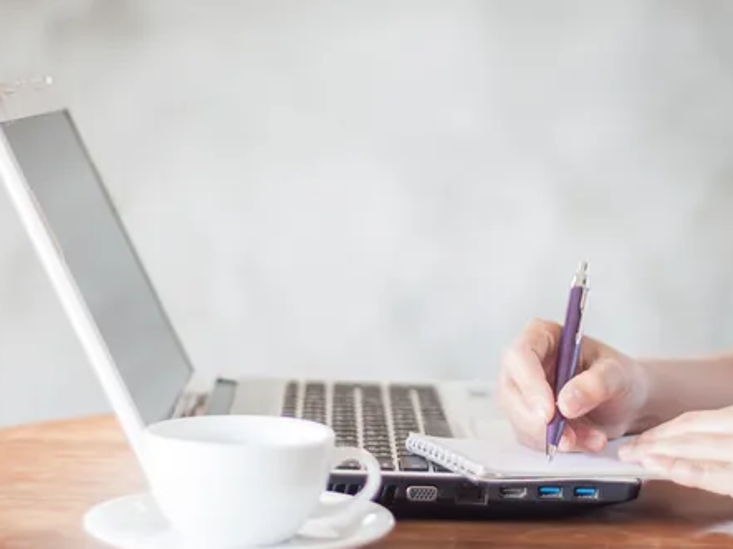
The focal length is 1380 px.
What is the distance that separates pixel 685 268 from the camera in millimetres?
2120

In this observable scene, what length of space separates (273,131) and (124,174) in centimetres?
23

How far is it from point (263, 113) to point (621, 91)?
0.54 m

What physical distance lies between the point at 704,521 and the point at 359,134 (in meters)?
1.20

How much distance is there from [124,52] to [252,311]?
43 centimetres

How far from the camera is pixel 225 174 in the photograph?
81.5 inches

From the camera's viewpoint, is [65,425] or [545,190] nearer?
[65,425]

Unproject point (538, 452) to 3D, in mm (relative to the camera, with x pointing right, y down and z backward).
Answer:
(129, 133, -1025)

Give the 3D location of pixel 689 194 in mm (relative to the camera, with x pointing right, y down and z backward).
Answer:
(495, -123, -2106)

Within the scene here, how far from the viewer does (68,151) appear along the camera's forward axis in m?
1.22

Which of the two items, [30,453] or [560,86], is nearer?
[30,453]

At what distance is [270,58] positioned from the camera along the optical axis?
2.06 meters

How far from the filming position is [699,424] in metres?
0.95

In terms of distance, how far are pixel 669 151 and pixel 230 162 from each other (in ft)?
2.19

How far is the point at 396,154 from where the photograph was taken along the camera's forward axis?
2.09m

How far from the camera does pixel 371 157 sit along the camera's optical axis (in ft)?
6.84

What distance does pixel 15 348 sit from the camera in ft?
6.80

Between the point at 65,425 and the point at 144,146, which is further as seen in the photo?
the point at 144,146

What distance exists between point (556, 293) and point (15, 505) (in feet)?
4.20

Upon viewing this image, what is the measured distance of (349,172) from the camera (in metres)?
2.09

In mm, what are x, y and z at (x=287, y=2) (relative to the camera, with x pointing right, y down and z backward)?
(-118, -406, -2059)
